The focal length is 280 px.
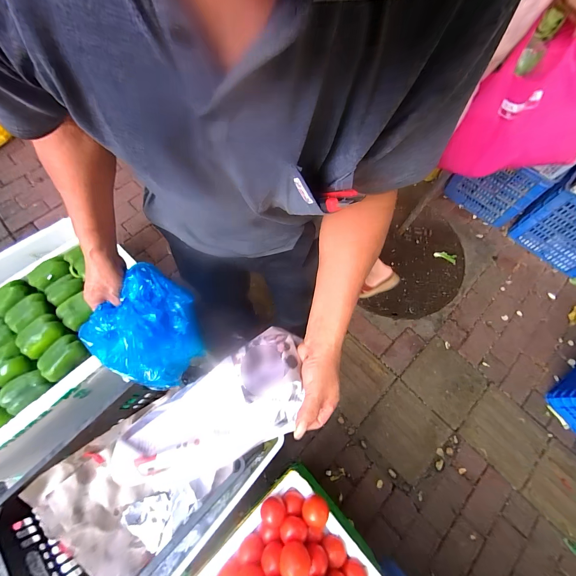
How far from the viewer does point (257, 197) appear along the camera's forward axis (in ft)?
0.997

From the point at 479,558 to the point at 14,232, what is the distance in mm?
2504

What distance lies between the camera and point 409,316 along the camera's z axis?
4.499 feet

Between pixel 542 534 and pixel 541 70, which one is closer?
pixel 541 70

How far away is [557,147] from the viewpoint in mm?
710

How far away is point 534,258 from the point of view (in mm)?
1503

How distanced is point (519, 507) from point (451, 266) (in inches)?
41.46

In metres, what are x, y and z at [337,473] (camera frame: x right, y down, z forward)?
(0.195, 0.724, 1.073)

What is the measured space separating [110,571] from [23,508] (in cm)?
24.7

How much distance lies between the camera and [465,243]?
5.082 feet

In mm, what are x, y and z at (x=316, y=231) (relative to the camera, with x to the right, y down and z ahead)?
(55, -108, 527)

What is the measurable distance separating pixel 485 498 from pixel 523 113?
132.1cm

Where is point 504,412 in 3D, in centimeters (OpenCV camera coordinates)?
(93.6, 53.7, 119.2)

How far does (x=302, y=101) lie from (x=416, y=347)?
51.41 inches

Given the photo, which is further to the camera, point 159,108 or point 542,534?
point 542,534

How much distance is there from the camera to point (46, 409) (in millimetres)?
613

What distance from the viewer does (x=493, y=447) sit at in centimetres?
113.1

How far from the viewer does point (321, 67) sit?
0.178 m

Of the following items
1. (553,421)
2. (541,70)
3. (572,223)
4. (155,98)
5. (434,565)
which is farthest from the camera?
(572,223)

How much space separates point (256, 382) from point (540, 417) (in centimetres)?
145.7

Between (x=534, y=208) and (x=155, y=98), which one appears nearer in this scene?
(x=155, y=98)

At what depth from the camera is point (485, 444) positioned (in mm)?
1137

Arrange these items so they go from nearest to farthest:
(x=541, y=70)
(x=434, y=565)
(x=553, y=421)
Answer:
(x=541, y=70), (x=434, y=565), (x=553, y=421)
